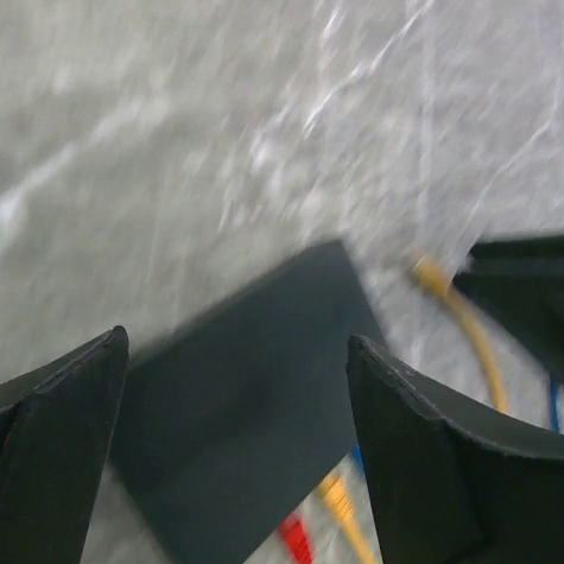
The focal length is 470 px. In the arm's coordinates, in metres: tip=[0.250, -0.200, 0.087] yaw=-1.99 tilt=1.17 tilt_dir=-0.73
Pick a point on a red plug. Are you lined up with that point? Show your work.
Red plug: at (292, 531)
Going straight down, the gripper lands at: (167, 349)
Gap right in the image ≈ 0.081 m
Gap up in the image ≈ -0.088 m
Image right, in the arm's axes = (cos(yaw), sin(yaw)) = (cos(-1.99), sin(-1.99)) = (-0.407, -0.913)
Image up, in the arm's axes = (-sin(yaw), cos(yaw)) = (0.913, -0.407)
Move = gap right × image right + gap up × image up = 0.081 × (-0.407, -0.913) + (-0.088) × (0.913, -0.407) = (-0.113, -0.038) m
Goal = tip + move = (0.250, -0.200) + (-0.113, -0.038) = (0.137, -0.238) m
Length of the move = √((-0.113)² + (-0.038)²) = 0.119 m
Lined up (within 0.02 m)? 0.119 ≥ 0.02, so no
